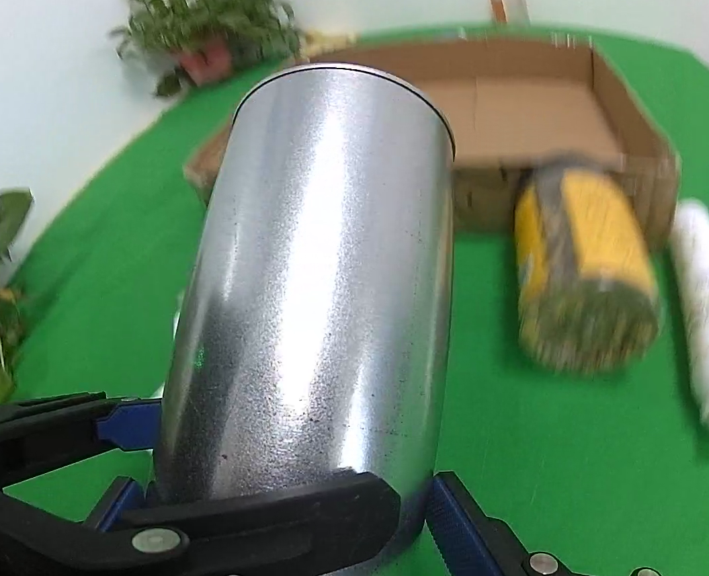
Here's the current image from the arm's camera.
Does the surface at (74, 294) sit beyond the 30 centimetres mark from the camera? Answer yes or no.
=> Yes.
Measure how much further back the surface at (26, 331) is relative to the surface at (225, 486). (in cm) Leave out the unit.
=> 37.0
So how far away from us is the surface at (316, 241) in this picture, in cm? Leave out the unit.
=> 11.7
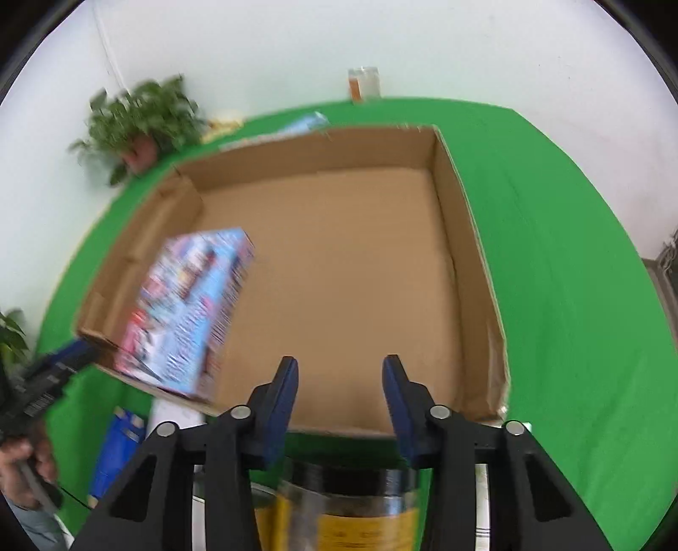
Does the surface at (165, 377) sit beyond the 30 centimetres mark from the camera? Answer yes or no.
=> No.
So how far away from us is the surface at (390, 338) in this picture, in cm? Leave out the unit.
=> 22.5
